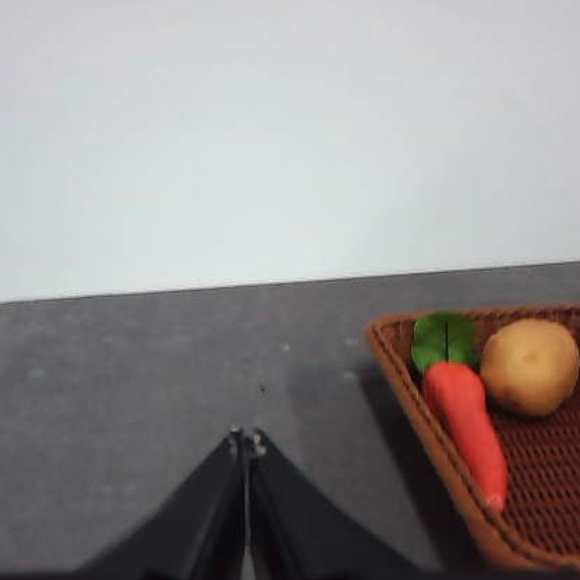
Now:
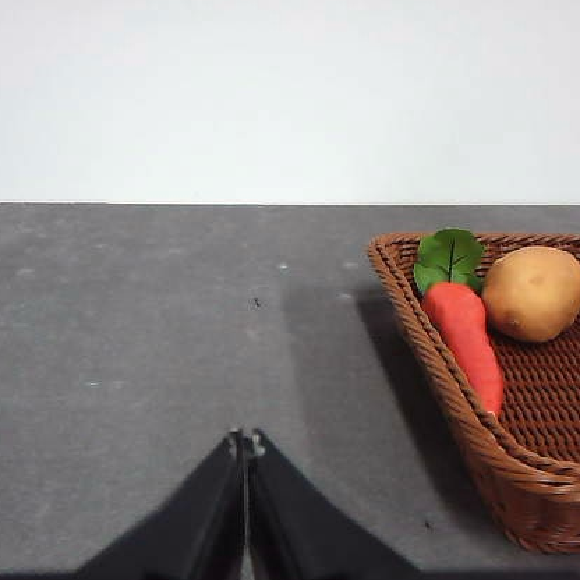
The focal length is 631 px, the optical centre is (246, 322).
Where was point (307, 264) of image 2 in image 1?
[309, 344]
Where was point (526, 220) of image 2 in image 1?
[521, 282]
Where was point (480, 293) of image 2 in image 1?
[478, 371]
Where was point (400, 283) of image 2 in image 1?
[398, 369]
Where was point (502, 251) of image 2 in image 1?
[496, 326]
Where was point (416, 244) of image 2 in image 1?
[411, 325]
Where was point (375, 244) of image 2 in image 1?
[372, 328]
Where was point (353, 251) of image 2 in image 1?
[353, 328]
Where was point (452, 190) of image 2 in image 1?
[445, 257]
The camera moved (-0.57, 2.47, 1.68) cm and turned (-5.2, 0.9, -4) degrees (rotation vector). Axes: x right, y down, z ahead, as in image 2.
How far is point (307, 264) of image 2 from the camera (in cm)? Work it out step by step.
Match in image 1: (309, 344)
Lens distortion: small
Without the rotation = (309, 344) rotated by (5.2, -0.9, 4) degrees = (299, 291)
Shift in y = 291 - 264 = 27 px
Pixels from centre = 291 - 322 = -31 px
Depth = (focal length * move down - pixels from centre * move ahead) / shift = (631 * 2.47 - (-31) * 1.68) / 27 = (1558.57 - (-52.08)) / 27 = 1610.65 / 27 = 59.7 cm
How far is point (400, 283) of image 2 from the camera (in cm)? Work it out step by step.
Match in image 1: (398, 369)
Lens distortion: small
Without the rotation = (398, 369) rotated by (5.2, -0.9, 4) degrees = (385, 322)
Shift in y = 322 - 283 = 39 px
Pixels from centre = 322 - 322 = 0 px
Depth = (focal length * move down - pixels from centre * move ahead) / shift = (631 * 2.47 - 0 * 1.68) / 39 = (1558.57 - 0) / 39 = 1558.57 / 39 = 40.0 cm
